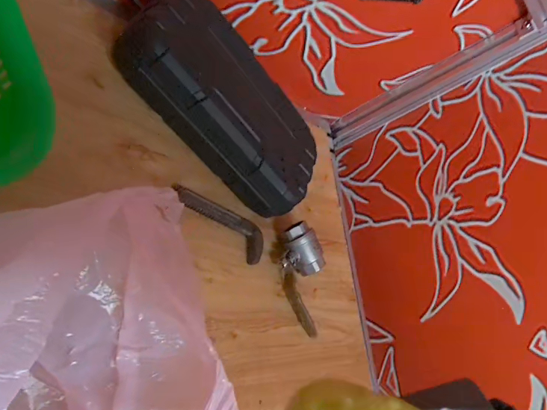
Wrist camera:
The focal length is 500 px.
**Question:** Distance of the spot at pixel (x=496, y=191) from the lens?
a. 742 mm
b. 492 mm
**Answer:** a

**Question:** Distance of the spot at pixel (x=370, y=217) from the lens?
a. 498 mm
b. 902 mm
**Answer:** b

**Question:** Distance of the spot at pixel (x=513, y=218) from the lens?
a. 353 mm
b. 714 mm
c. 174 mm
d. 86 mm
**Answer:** b

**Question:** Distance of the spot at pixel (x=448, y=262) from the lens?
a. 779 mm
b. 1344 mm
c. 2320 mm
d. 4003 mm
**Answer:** a

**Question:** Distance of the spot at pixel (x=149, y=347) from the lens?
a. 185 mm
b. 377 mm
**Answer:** b

